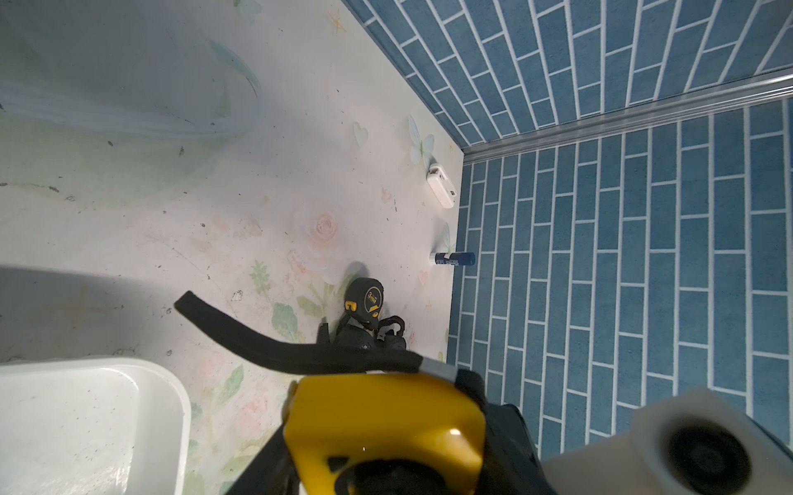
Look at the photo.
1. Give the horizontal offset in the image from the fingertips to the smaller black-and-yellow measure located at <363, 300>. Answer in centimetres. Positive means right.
-3.5
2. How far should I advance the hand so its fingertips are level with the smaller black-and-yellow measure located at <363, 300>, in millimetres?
279
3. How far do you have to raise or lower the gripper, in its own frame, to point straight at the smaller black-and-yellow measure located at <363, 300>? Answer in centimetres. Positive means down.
14.0
